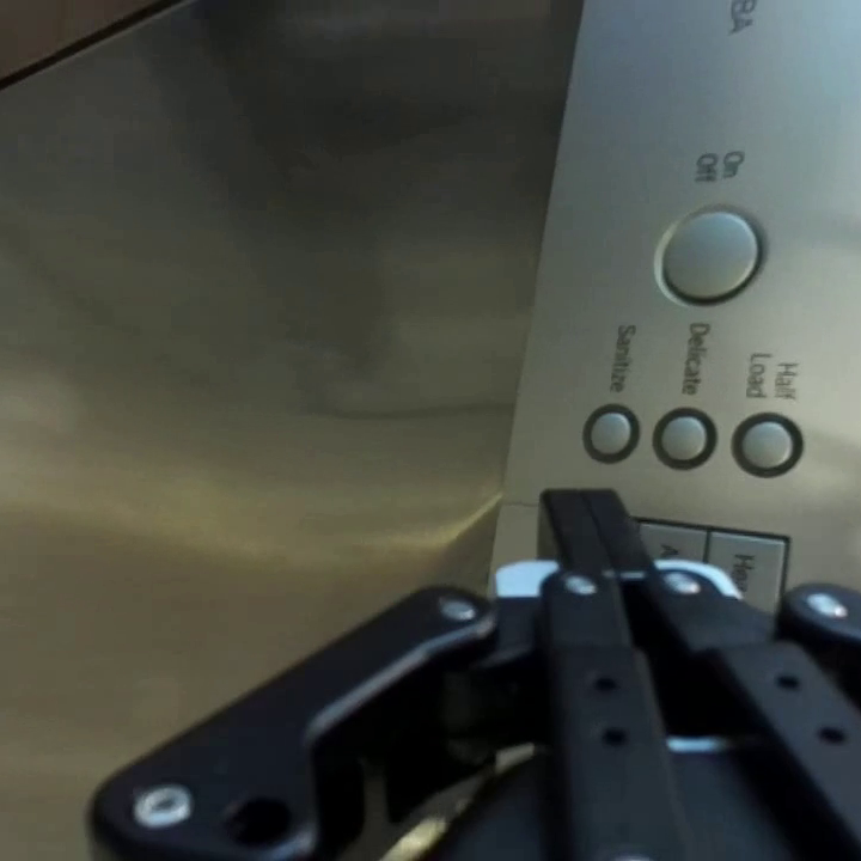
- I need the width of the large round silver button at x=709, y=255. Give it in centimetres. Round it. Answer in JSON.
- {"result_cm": 2}
